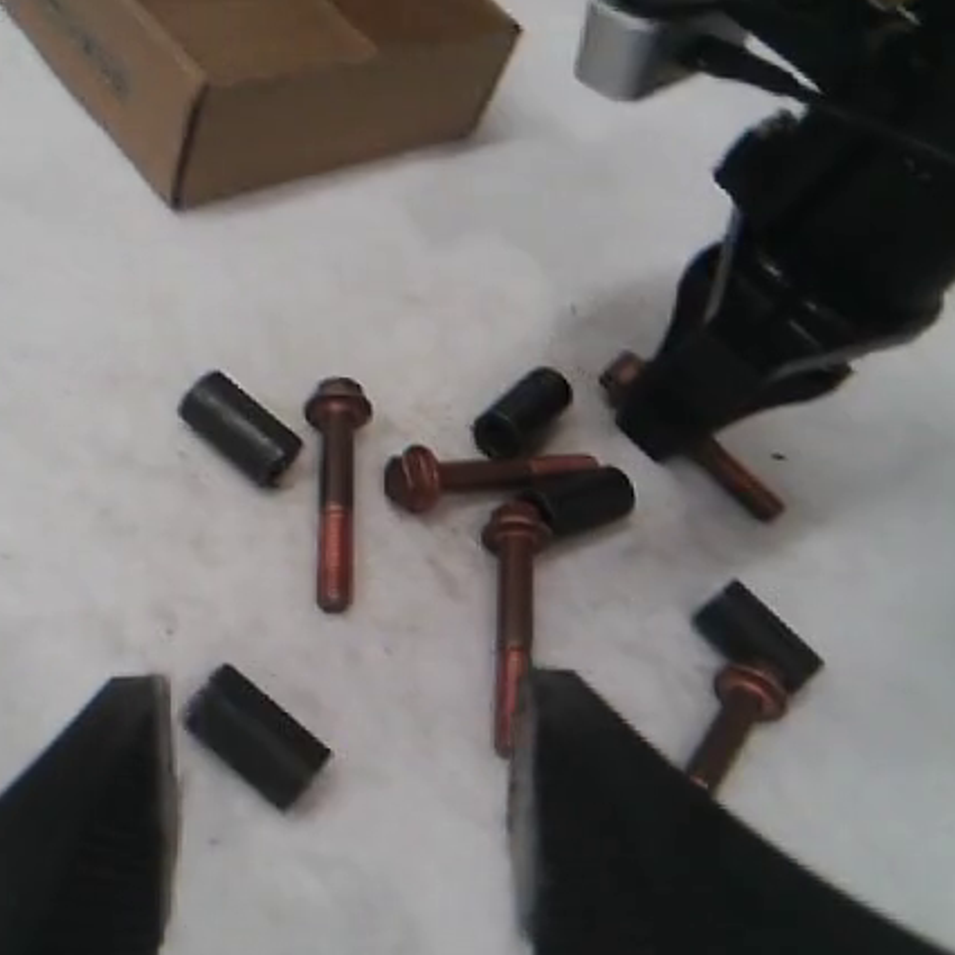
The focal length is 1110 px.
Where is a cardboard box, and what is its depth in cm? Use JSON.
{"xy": [207, 91], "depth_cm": 34.6}
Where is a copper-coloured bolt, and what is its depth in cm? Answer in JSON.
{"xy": [338, 407], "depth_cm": 32.9}
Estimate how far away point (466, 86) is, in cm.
42.9
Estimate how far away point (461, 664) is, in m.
0.298
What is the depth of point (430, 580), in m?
0.312
